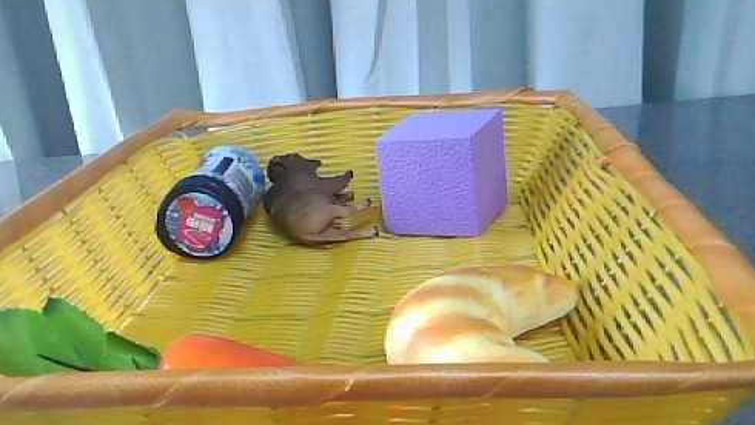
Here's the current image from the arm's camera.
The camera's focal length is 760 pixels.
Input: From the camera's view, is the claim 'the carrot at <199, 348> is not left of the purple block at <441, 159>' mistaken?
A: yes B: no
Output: A: yes
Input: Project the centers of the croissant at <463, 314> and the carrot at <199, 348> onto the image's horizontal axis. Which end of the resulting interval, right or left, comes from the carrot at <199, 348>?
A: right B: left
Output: B: left
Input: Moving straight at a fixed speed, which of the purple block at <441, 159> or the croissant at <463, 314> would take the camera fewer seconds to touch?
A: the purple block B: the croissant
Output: B: the croissant
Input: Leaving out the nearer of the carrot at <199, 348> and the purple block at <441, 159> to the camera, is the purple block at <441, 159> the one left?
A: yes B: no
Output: A: yes
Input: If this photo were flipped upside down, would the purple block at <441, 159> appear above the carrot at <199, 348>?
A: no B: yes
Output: A: no
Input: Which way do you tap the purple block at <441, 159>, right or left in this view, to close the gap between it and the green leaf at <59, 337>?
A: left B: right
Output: A: left
